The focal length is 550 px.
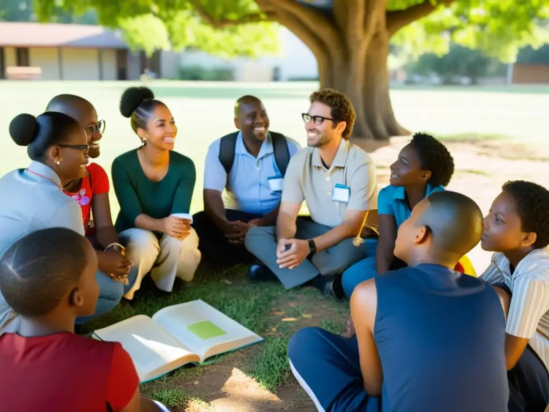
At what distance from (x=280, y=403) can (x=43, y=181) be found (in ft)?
4.93

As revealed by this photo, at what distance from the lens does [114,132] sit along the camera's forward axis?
44.0 ft

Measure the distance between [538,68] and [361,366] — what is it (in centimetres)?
4921

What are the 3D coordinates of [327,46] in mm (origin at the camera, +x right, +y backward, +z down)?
(1091, -11375, -3283)

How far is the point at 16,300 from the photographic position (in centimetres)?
159

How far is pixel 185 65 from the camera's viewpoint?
44.7m

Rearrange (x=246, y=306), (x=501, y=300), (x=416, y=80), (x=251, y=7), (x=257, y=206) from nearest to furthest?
(x=501, y=300)
(x=246, y=306)
(x=257, y=206)
(x=251, y=7)
(x=416, y=80)

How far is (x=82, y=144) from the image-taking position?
2.65 m

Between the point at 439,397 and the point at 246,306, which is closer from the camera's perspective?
the point at 439,397

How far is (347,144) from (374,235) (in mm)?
710

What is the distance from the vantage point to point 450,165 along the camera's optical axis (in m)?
3.37

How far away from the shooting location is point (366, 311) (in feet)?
6.05

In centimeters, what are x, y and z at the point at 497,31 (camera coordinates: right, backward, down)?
(543, -1341, -424)

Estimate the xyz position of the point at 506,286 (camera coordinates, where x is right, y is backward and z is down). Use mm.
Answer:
(1039, -2463, 358)

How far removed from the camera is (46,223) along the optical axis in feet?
7.47

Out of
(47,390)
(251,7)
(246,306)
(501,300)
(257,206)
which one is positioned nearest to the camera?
(47,390)

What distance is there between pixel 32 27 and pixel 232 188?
4163 centimetres

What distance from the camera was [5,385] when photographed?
151 centimetres

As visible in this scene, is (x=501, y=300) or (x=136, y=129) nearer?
(x=501, y=300)

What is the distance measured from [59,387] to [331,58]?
10.7 metres

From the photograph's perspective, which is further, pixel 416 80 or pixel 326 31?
pixel 416 80

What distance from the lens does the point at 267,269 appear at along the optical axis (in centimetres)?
427

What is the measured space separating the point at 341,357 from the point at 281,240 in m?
1.57
